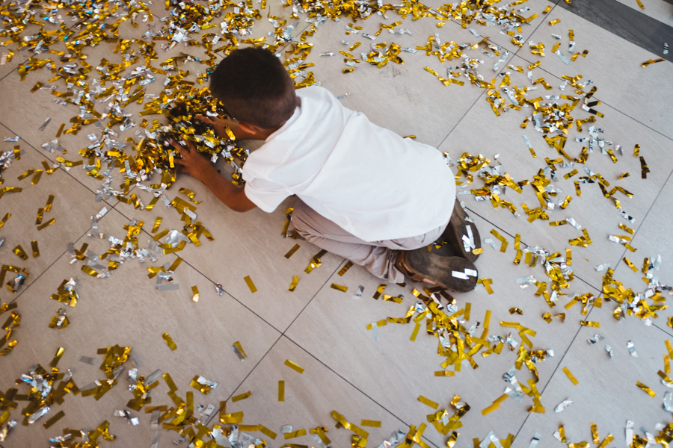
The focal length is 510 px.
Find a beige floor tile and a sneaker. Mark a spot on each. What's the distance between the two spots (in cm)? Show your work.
Beige floor tile: pixel (244, 252), depth ≈ 138.5 cm
Sneaker: pixel (437, 269), depth ≈ 129.0 cm
Gap across the image ≈ 50.6 cm
Depth gap = 138.5 - 129.0 = 9.5 cm
Straight-line distance = √(gap across the image² + depth gap²) = √(50.6² + 9.5²) = 51.5 cm
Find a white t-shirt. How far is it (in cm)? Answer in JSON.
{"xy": [351, 172], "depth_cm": 101.9}
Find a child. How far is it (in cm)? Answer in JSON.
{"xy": [338, 175], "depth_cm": 101.7}
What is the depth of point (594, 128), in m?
1.592
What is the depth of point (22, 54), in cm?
162.6
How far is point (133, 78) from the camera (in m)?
1.580
